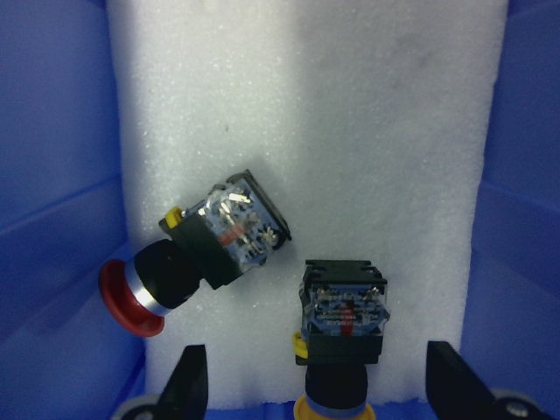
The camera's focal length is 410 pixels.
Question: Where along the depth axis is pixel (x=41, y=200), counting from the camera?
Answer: 129 mm

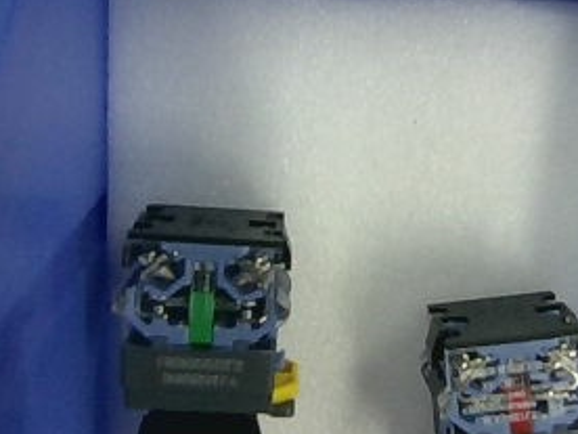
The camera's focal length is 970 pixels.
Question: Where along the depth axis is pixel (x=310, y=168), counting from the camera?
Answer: 234 mm

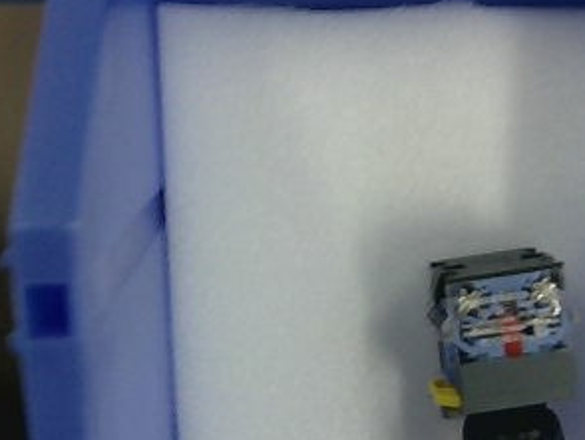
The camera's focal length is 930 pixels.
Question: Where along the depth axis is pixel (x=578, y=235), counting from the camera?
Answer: 276 mm

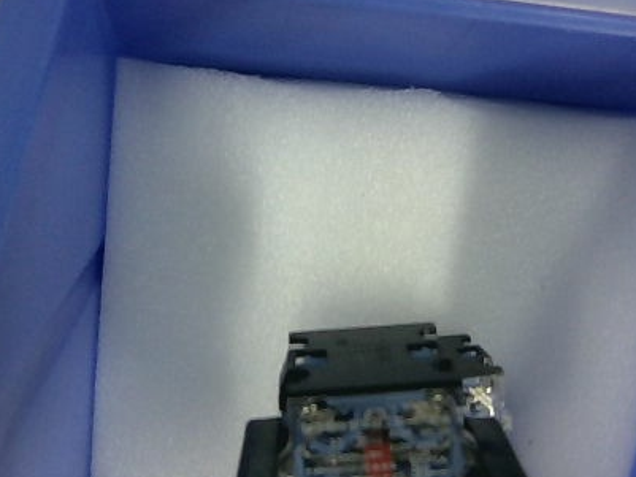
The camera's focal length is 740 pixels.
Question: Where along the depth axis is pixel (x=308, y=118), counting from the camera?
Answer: 204 mm

